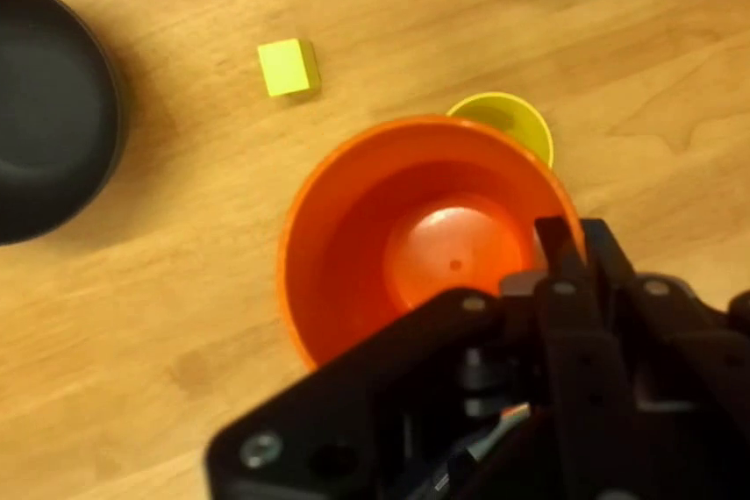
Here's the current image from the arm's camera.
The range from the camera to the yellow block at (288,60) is 17.2 in.
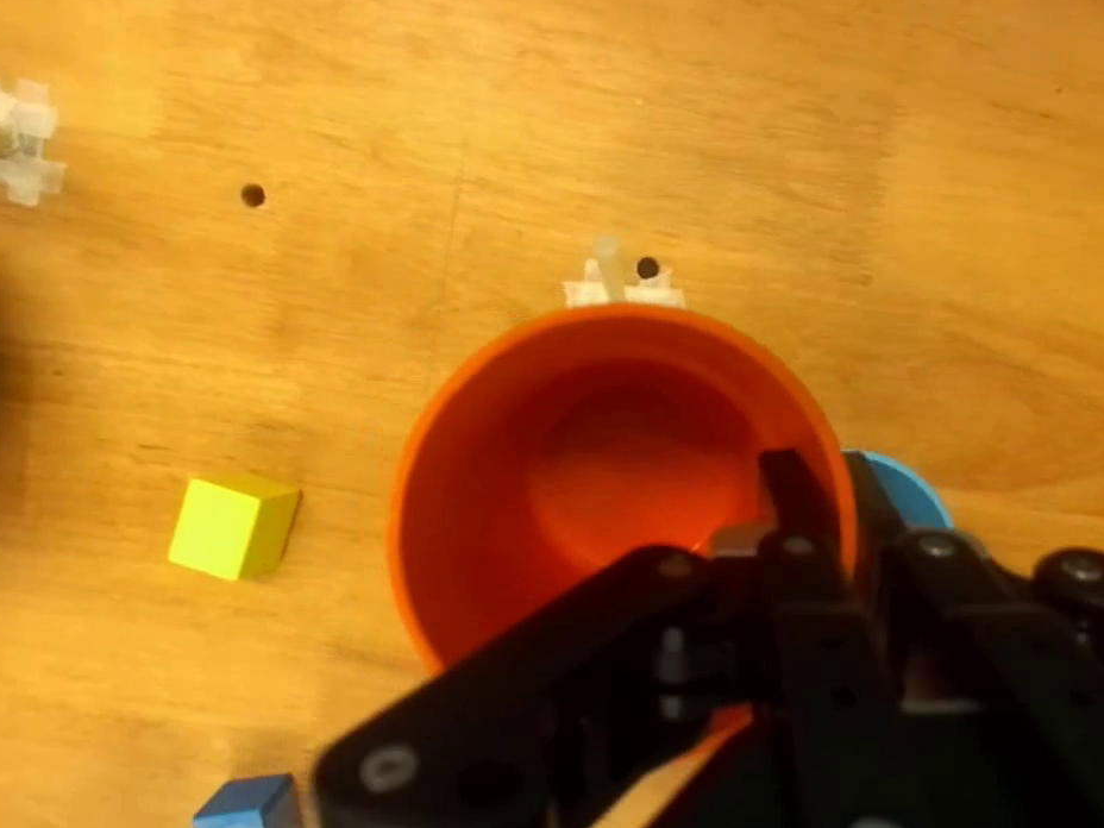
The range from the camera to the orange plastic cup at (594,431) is 8.2 in.
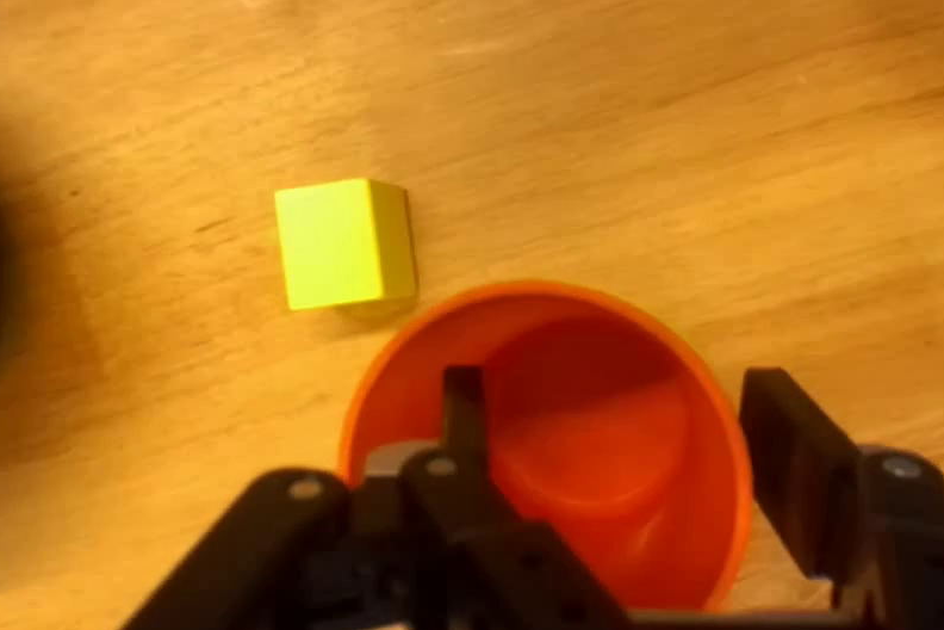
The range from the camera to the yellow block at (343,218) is 9.7 in.
